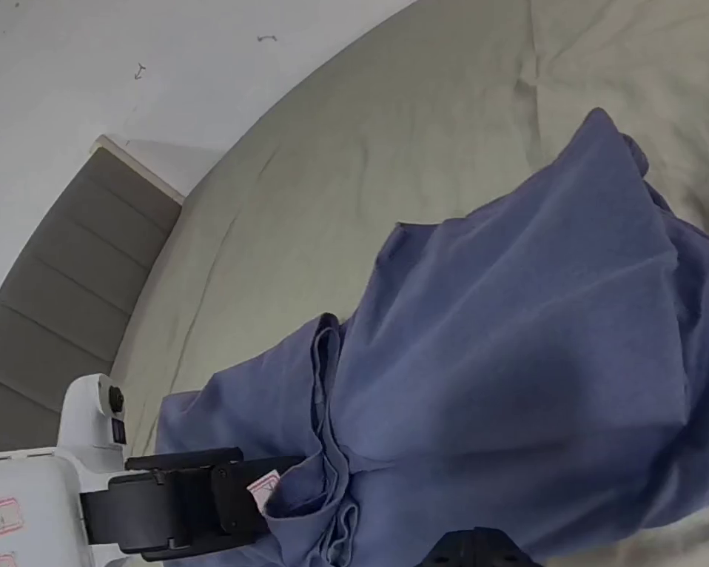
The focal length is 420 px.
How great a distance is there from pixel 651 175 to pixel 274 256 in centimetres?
37.4

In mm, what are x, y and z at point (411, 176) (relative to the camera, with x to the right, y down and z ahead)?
(45, -93, 357)

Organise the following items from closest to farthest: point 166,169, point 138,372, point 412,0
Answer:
point 138,372
point 412,0
point 166,169

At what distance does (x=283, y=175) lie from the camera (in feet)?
2.04

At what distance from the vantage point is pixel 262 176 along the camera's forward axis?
0.72m

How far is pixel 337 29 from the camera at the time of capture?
1.02 metres

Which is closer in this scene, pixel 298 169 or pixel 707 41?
pixel 707 41

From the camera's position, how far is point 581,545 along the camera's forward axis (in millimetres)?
115

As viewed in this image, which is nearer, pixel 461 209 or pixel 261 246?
pixel 461 209

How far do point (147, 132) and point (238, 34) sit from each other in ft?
1.43

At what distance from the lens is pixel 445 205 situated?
0.981 ft

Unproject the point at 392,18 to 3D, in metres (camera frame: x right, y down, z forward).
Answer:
(0.051, -0.660, 0.933)

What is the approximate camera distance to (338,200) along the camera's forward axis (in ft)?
1.41

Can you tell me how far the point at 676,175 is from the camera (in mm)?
177

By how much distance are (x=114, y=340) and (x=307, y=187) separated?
0.76 m

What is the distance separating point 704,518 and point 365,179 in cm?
38.6

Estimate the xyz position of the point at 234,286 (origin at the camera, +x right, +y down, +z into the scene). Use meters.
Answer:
(-0.146, 0.001, 0.508)

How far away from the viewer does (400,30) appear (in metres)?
0.77

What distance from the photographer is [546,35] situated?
36.8 cm

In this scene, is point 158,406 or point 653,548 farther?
point 158,406

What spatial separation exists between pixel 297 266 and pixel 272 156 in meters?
0.42

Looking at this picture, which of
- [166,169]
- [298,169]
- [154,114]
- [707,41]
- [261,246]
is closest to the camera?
[707,41]

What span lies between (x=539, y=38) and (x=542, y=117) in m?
0.17
